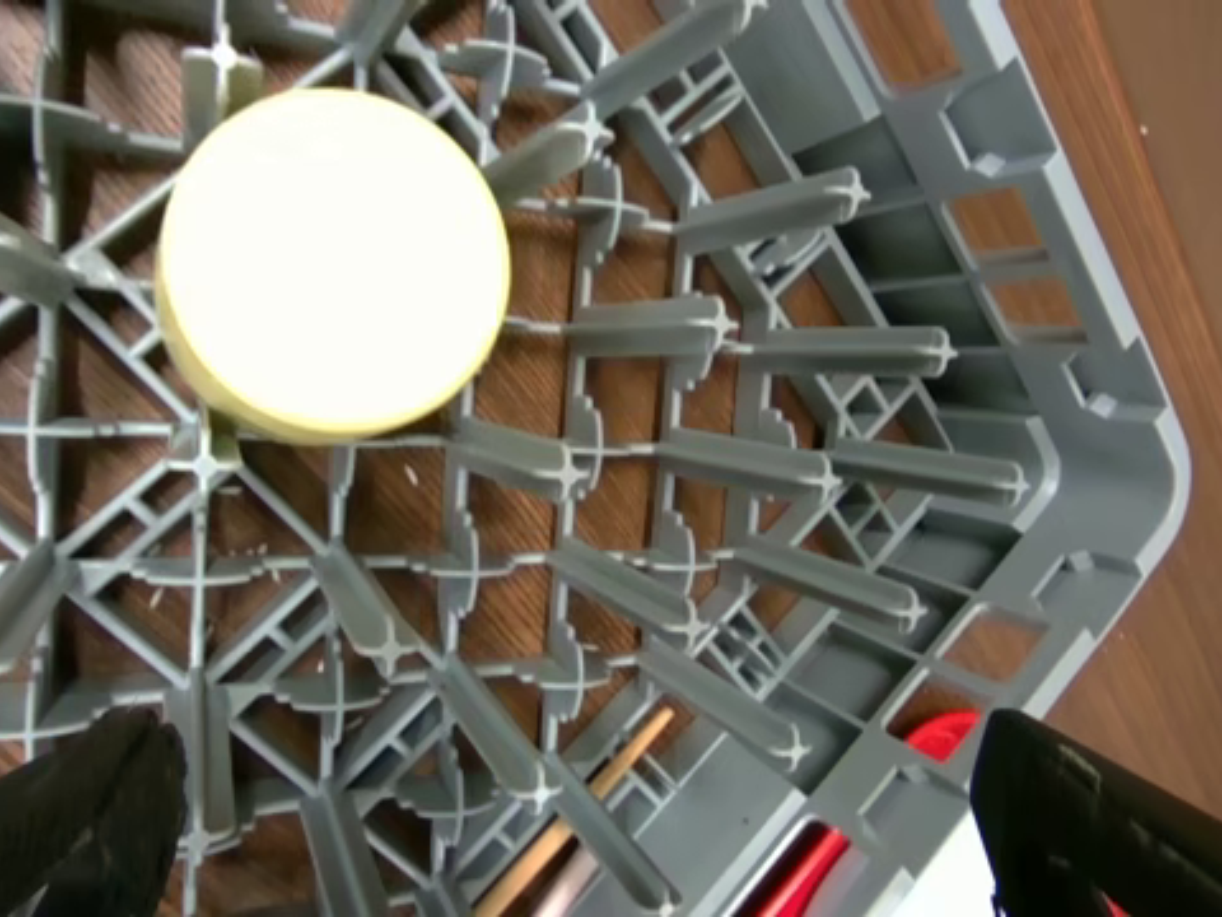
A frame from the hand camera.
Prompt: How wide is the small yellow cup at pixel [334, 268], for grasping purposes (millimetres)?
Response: 56 millimetres

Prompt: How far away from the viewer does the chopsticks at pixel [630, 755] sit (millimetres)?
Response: 290 millimetres

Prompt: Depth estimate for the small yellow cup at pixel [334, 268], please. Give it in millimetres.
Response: 135 millimetres

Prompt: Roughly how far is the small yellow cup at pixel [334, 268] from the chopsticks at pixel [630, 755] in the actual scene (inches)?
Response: 8.4 inches

